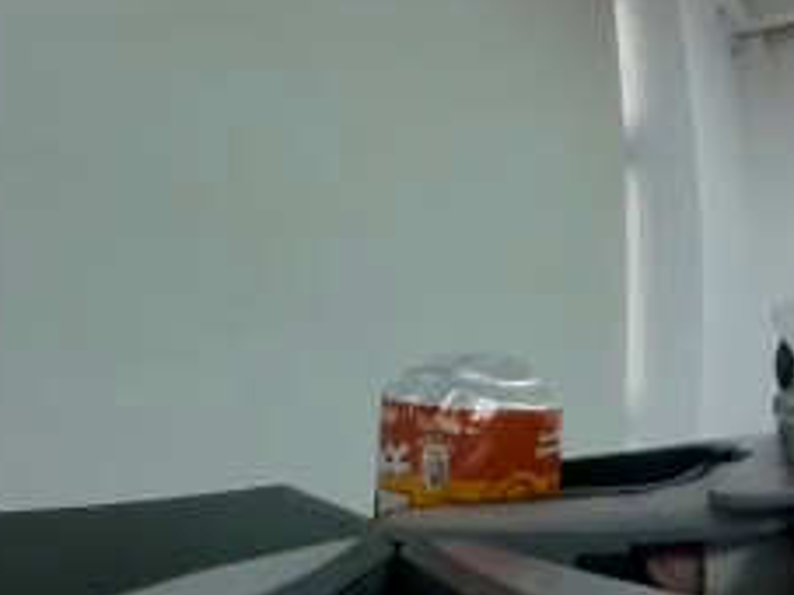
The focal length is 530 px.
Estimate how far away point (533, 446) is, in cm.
16.1
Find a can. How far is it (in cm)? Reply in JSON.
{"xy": [473, 446], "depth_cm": 15.8}
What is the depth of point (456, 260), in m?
0.954
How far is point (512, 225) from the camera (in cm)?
108.8
